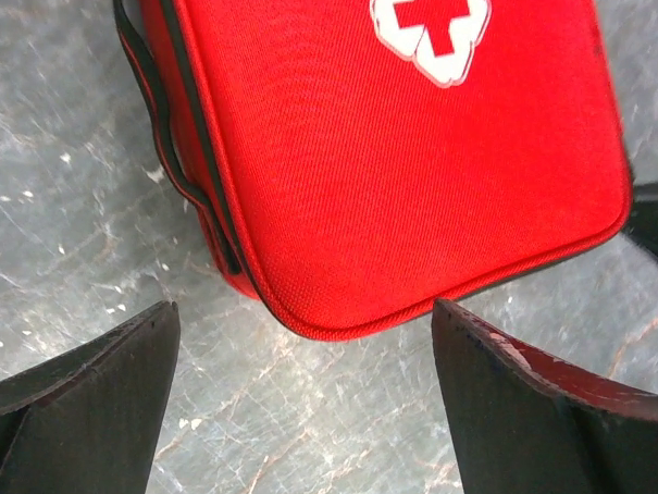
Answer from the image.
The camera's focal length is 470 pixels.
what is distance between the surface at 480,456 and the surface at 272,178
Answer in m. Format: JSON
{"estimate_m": 0.123}
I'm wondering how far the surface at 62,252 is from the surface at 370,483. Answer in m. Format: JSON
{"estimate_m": 0.236}
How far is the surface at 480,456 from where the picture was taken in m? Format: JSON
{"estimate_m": 0.108}
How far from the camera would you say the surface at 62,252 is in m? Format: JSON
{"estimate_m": 0.240}
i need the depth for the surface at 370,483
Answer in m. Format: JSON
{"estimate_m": 0.307}
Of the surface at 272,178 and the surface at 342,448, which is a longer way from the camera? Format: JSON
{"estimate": "surface at 342,448"}
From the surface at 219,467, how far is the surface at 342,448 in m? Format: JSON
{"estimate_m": 0.079}
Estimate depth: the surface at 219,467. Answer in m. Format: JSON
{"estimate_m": 0.270}
